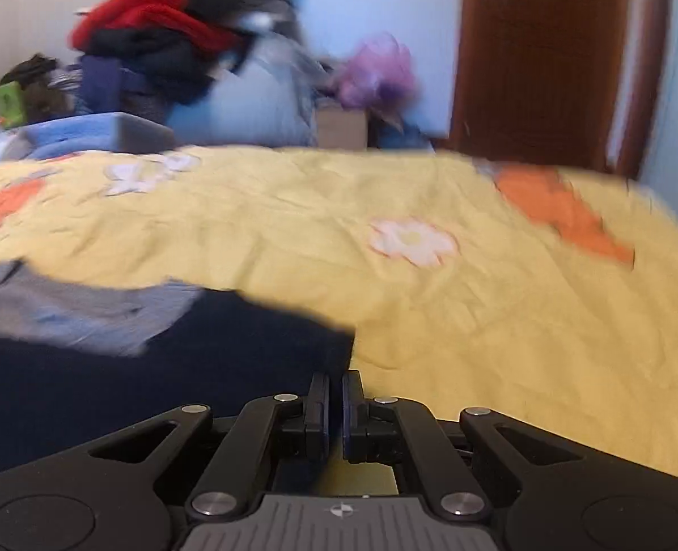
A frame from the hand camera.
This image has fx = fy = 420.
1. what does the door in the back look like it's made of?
It looks like brown wood.
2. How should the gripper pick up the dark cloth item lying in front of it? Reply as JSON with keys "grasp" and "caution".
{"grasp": "pinch a raised fold or edge of the fabric and lift slowly", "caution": "avoid grabbing the sheet underneath along with it"}
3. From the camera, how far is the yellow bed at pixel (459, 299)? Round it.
Depth: 10 in.
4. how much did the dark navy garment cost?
Can't tell from a photo.
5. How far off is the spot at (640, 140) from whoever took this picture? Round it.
33 in.
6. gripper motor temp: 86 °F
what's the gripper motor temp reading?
The gripper motor temperature reads 86 °F.
